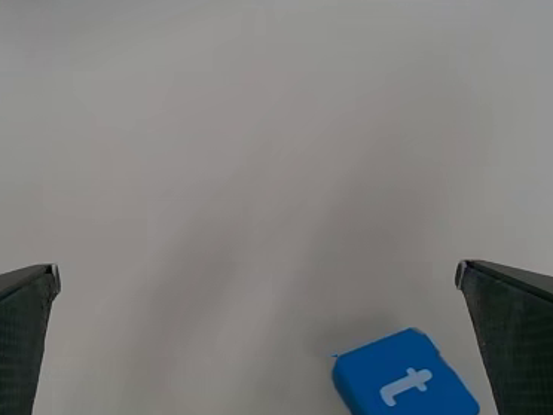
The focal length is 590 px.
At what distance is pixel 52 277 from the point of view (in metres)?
0.102

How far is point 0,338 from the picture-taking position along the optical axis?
0.244 feet

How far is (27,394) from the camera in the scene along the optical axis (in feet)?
0.275

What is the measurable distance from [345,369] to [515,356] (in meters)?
0.087

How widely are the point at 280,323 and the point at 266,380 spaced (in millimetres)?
21

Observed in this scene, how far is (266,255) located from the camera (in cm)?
20.8

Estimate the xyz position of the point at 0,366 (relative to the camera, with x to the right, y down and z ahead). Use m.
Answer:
(-0.036, 0.021, 0.073)

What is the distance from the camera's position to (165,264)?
0.655 ft

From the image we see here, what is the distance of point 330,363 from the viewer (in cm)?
17.9

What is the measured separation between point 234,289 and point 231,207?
0.039 meters

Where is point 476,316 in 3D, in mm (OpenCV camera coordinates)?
(34, 19, 103)

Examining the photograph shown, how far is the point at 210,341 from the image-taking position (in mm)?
180

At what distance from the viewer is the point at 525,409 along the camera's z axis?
8.3cm

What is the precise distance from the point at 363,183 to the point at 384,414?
0.103m

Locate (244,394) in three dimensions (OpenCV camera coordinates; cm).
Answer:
(-1.0, 5.5, 16.9)

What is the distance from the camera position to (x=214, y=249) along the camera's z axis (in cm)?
20.6

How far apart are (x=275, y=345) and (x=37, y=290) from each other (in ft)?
0.335
